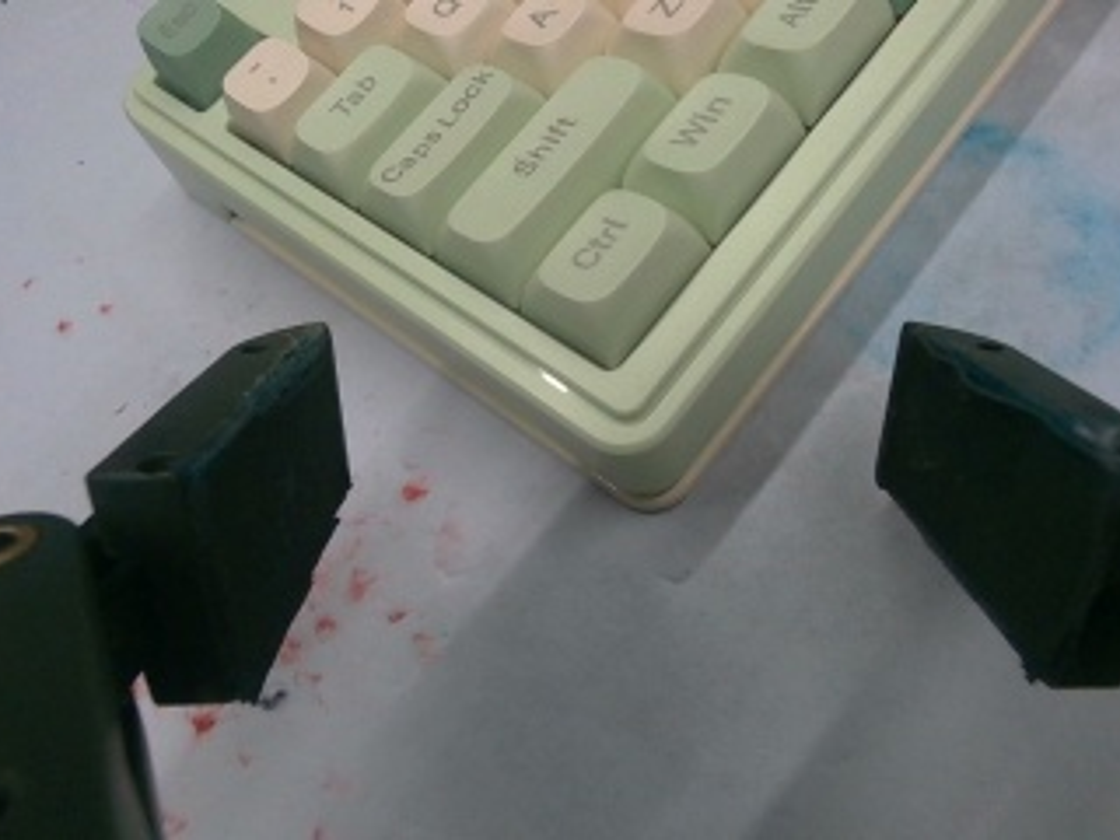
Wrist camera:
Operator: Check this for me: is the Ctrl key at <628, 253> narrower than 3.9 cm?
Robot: yes
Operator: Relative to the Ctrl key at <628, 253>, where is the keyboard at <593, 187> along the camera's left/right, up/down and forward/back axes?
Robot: left by 0.4 cm, up by 1.2 cm, forward by 1.0 cm
